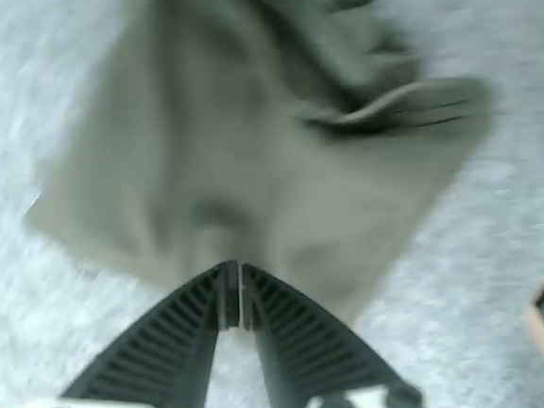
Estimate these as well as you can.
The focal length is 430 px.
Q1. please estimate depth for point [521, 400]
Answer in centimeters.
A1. Around 23.6 cm

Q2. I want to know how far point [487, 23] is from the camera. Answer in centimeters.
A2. Around 19.4 cm

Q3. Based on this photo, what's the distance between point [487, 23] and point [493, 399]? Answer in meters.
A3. Around 0.194 m

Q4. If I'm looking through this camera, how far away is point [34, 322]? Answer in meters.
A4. Around 0.236 m

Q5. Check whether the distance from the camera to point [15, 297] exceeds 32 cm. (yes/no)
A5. No

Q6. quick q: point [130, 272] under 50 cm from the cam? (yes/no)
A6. Yes

